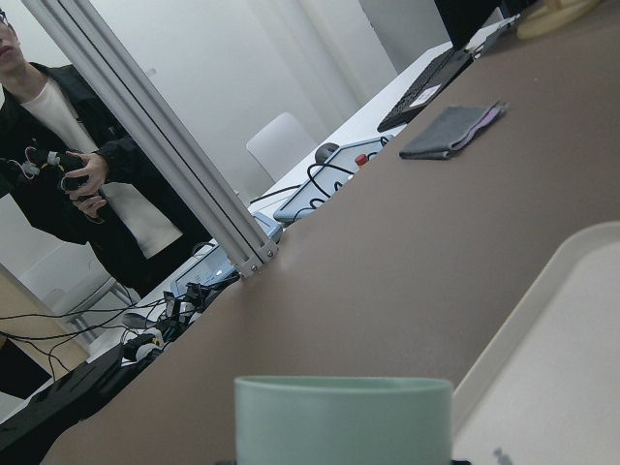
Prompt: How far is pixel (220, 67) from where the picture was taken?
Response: 2.64m.

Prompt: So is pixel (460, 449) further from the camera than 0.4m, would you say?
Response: No.

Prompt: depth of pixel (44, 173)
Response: 1.22m.

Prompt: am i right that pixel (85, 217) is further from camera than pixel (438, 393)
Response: Yes.

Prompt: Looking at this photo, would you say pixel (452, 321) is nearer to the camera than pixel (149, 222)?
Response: Yes.

